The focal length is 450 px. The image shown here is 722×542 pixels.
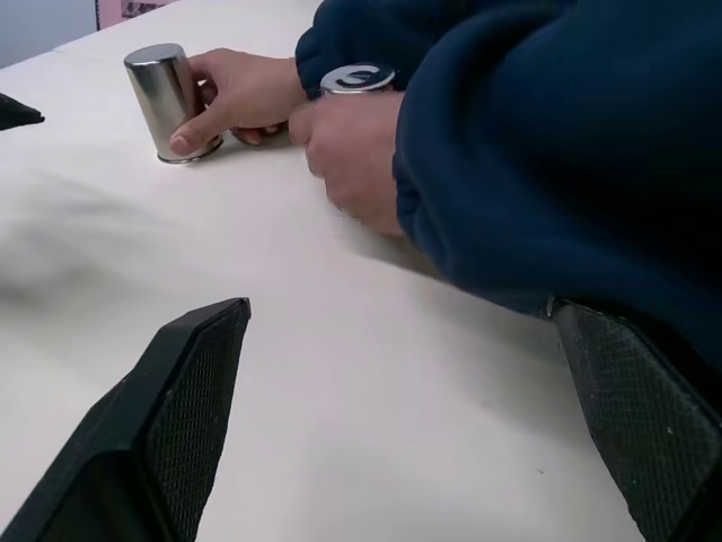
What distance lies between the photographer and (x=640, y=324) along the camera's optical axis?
0.247 ft

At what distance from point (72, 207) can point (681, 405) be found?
1.262ft

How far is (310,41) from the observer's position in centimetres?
29.9

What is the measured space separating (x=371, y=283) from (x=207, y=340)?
0.559 ft

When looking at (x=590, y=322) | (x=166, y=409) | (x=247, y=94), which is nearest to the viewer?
(x=166, y=409)

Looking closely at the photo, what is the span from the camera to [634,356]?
7.1 cm

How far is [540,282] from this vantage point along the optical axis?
0.096 metres

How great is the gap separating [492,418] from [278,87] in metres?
0.276

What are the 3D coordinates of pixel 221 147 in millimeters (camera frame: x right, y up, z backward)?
(-115, 107, -384)

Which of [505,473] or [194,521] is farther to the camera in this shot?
[505,473]

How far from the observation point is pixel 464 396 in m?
0.183

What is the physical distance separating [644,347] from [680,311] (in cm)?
2.6

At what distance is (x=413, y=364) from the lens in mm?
198

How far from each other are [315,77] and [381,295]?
0.543ft

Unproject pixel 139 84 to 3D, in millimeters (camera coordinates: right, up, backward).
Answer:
(-166, 143, -338)

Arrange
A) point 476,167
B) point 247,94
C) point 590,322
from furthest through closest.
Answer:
point 247,94 → point 476,167 → point 590,322

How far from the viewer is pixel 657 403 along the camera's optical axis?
66 millimetres

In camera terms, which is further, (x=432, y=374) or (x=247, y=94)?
(x=247, y=94)

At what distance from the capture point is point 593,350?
0.082m

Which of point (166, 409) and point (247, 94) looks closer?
point (166, 409)

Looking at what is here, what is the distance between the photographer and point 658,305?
87 mm

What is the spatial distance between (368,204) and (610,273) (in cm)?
15.0

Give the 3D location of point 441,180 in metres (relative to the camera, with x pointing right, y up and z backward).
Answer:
(0.023, 0.024, -0.117)
